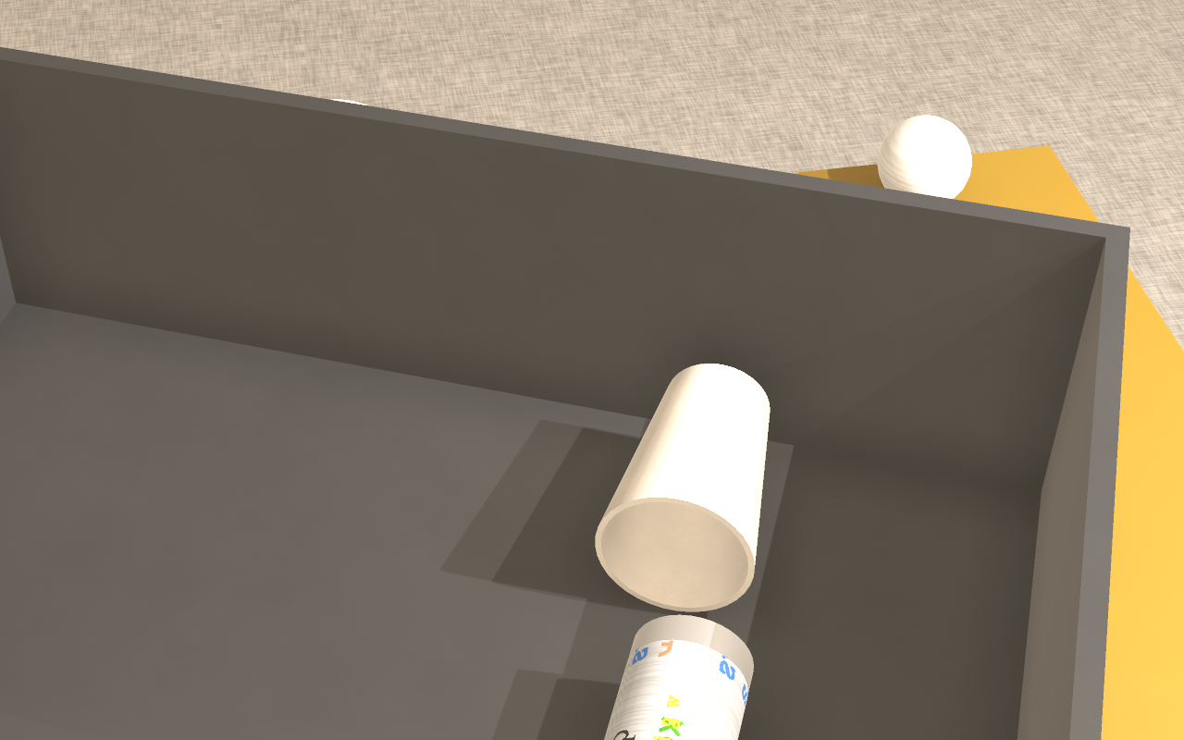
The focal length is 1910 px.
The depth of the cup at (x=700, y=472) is 89.5 centimetres.
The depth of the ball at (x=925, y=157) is 113.8 centimetres.
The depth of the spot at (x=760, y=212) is 92.1 centimetres.
